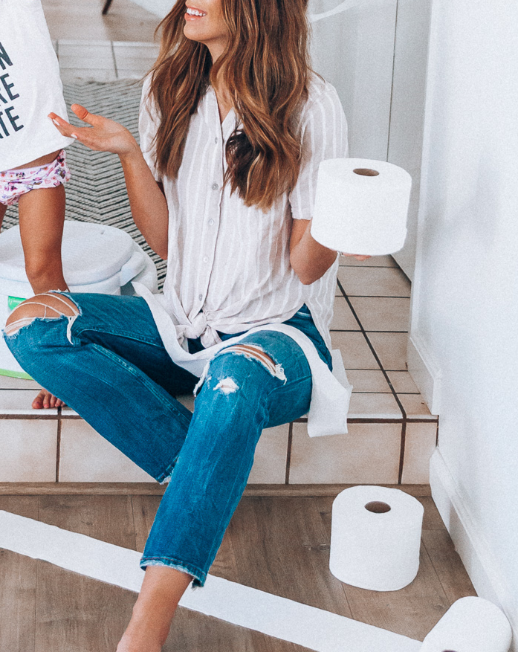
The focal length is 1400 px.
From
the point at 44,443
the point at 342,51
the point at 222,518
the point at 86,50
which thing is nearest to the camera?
the point at 222,518

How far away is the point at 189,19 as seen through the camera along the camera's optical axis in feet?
6.84

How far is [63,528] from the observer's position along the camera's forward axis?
7.55 ft

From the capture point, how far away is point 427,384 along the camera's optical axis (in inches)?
96.9

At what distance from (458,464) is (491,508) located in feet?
0.62

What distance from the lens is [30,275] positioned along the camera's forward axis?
2427mm

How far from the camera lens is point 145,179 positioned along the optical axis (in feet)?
7.18

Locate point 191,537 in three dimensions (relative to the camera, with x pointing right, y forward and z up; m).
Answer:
(-0.09, 1.92, -0.28)

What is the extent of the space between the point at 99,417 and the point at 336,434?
40cm

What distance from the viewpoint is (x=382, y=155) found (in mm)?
3350

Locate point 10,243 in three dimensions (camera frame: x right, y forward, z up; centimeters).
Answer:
(-47, 261, 15)

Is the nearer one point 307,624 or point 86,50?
point 307,624

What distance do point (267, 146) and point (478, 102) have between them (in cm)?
33

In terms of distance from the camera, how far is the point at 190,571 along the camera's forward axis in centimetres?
192

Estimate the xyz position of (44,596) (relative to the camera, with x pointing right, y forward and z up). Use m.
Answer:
(-0.32, 2.12, -0.40)

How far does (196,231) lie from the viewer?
2.20 meters

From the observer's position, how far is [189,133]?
2200 mm

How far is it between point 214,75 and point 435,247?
528 millimetres

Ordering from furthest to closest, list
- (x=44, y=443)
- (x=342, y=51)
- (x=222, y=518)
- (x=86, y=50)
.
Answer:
(x=86, y=50) → (x=342, y=51) → (x=44, y=443) → (x=222, y=518)

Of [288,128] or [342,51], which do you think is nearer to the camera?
[288,128]

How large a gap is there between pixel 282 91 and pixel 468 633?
32.2 inches

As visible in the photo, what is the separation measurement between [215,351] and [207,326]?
0.06 meters
